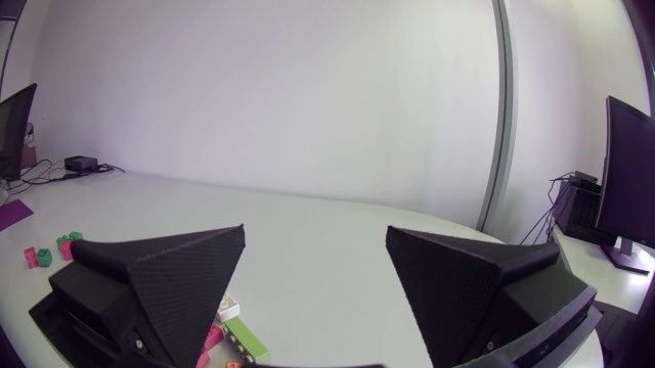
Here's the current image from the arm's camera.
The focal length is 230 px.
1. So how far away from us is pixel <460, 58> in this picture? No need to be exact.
69 cm
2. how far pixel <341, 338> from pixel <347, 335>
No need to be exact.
1 cm
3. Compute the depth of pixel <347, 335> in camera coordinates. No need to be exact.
24 cm
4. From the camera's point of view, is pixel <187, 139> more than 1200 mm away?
no
